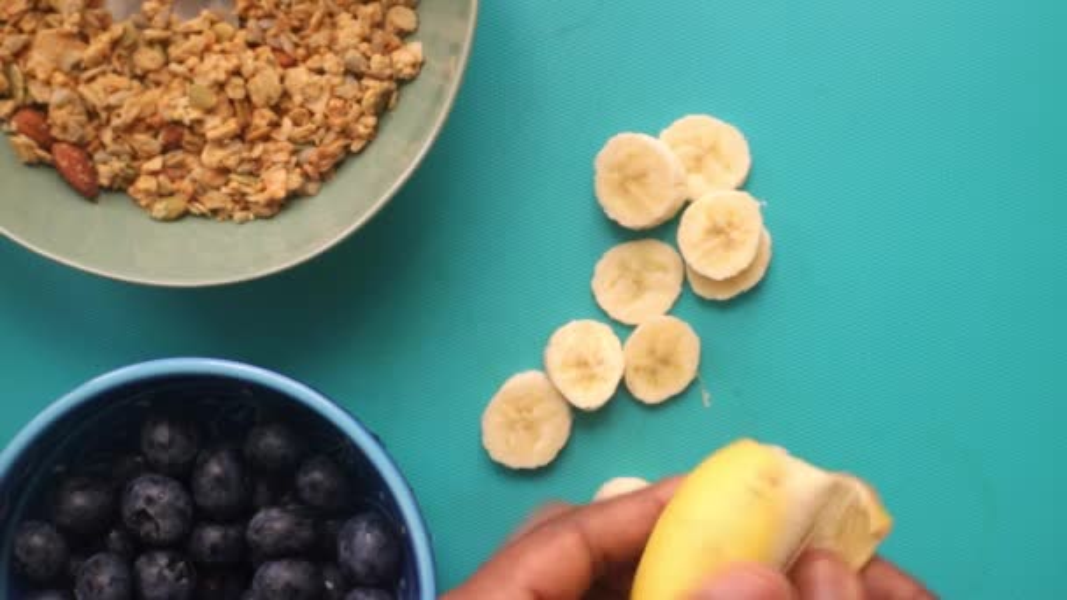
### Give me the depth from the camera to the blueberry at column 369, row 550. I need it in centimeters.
approximately 49.1 centimeters

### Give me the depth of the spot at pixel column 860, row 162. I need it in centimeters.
approximately 54.0 centimeters

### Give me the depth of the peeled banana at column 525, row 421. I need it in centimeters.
approximately 52.9 centimeters

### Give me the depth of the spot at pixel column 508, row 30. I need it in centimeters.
approximately 53.4 centimeters

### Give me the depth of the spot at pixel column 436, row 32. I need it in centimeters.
approximately 51.2 centimeters

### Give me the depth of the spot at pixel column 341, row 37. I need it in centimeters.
approximately 51.1 centimeters

